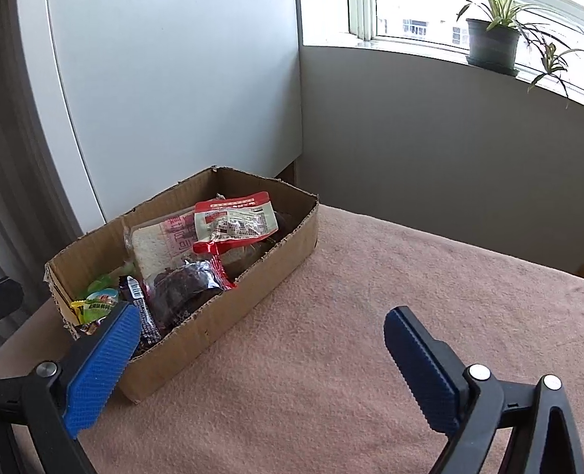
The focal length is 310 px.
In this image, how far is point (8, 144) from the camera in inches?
10.40

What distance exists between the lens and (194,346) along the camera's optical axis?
0.719ft

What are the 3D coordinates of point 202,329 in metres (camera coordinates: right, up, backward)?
(-0.066, -0.070, -0.215)

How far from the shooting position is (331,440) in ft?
0.591

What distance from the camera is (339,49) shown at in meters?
0.644

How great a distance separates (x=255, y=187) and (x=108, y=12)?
0.295 metres

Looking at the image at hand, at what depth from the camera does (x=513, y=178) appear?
61.5cm

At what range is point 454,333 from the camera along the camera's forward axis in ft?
0.811

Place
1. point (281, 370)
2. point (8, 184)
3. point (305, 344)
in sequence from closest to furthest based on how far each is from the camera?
point (281, 370) → point (305, 344) → point (8, 184)

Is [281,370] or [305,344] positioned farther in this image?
[305,344]

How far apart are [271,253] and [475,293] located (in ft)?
0.730

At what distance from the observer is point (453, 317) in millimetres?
261

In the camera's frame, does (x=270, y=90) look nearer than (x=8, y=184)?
No

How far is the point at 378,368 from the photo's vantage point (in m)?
0.228

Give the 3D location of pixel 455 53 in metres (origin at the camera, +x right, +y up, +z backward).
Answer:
(0.761, 0.800, -1.038)

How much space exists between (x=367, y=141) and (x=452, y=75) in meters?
0.291

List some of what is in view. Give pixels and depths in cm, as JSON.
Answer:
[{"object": "red pouch", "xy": [237, 219], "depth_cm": 26.3}, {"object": "bread bag", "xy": [165, 242], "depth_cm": 27.5}]

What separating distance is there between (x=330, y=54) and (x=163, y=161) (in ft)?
1.693
